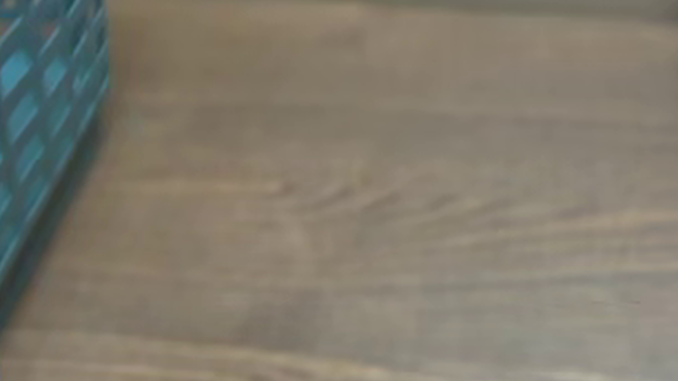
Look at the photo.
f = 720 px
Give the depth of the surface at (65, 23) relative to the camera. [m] 0.353 meters
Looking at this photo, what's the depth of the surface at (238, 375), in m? 0.331 meters
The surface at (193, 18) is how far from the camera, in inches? 23.9 inches
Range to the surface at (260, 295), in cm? 36.7 centimeters
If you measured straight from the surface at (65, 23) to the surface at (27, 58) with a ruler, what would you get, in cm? 4.6 centimeters
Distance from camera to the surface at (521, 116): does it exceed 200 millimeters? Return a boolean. True
